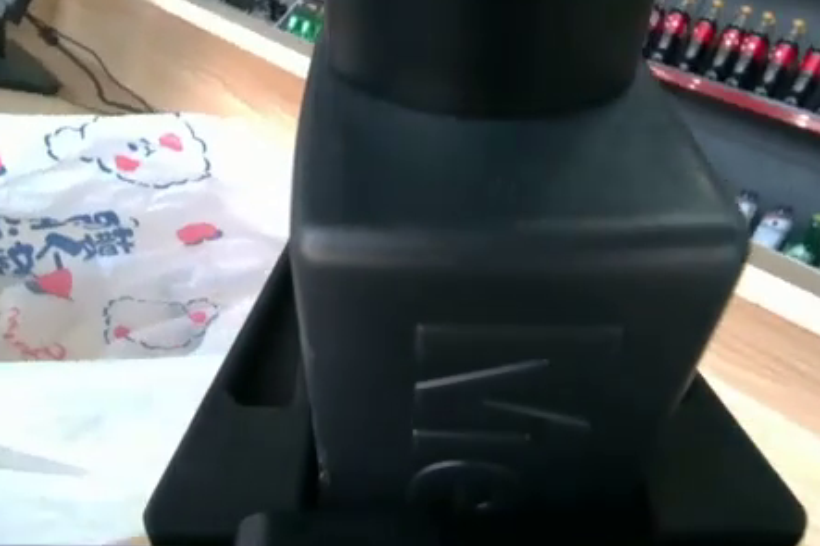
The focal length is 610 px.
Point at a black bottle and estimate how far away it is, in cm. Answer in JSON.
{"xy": [787, 50], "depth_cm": 165.5}
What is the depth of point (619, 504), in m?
0.072
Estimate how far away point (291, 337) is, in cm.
8.7
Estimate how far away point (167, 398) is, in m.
0.179
